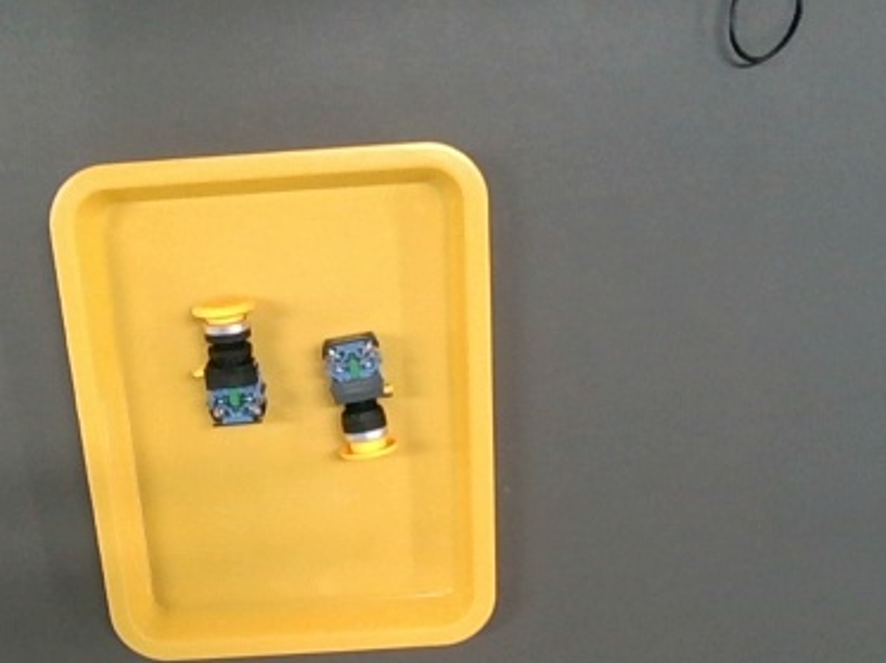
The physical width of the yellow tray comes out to 27 centimeters.
